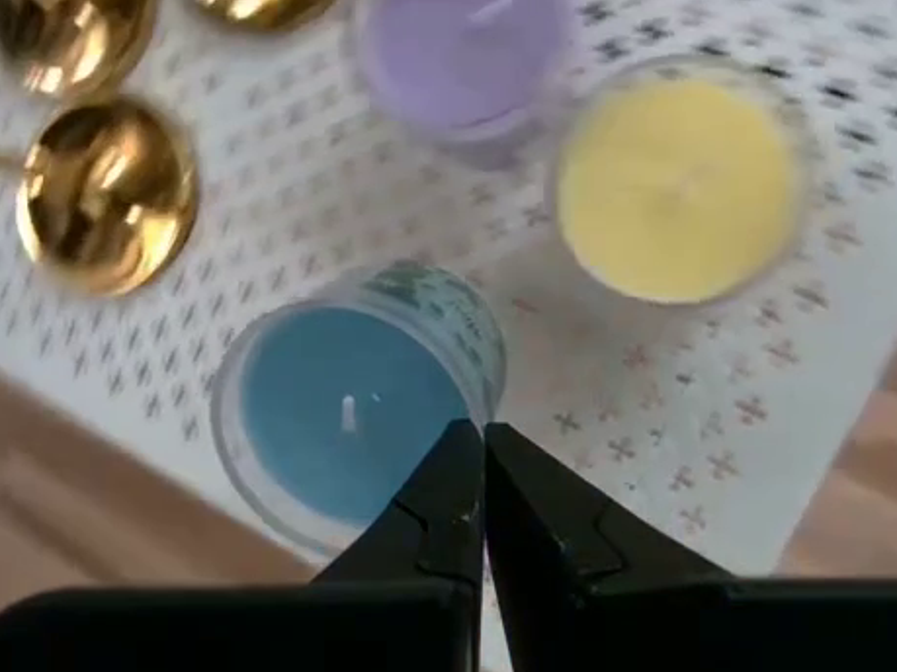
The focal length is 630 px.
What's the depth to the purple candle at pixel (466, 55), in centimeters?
roughly 14.6 cm
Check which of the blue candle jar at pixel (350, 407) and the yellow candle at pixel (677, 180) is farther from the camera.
the yellow candle
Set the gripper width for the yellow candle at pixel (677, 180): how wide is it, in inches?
roughly 1.9 in
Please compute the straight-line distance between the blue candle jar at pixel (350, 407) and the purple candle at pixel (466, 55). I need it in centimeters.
roughly 8.9 cm
